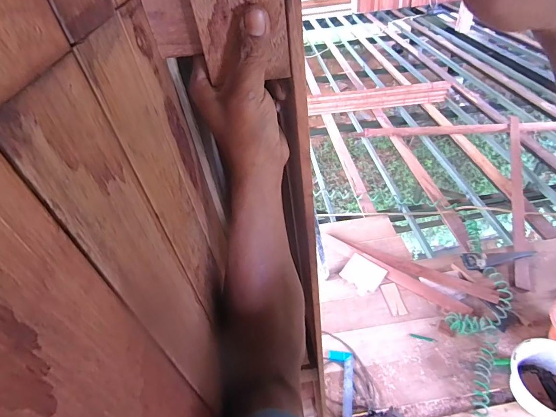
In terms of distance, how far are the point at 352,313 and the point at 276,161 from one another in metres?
1.48

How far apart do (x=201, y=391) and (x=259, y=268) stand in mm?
106

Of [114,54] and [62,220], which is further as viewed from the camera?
[114,54]

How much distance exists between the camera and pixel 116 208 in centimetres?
16.8

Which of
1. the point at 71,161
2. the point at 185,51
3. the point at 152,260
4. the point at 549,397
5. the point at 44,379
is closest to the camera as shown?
the point at 44,379

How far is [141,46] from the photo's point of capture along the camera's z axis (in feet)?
0.74

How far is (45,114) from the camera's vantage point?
0.12m

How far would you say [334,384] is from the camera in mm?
1383

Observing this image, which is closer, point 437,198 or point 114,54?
point 114,54

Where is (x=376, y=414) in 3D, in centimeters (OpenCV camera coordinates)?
(38.5, 79.5, 128.1)

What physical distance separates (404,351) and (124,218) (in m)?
1.55

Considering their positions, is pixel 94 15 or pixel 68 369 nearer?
pixel 68 369

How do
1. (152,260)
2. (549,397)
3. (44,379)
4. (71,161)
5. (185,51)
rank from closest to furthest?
1. (44,379)
2. (71,161)
3. (152,260)
4. (185,51)
5. (549,397)

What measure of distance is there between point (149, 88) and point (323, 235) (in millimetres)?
1836

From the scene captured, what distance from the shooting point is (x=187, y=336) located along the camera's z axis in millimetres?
244

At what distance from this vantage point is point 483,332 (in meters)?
1.41

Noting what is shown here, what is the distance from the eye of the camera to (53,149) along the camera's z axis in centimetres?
12.7

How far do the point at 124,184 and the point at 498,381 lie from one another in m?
1.61

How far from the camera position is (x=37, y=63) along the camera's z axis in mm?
123

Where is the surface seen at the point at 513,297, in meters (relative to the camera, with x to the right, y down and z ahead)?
(1.108, 0.418, 1.499)

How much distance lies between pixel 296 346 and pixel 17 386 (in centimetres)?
27.2

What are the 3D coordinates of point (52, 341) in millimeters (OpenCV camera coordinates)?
(-75, 44, 115)

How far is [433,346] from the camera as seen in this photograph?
143.4 cm
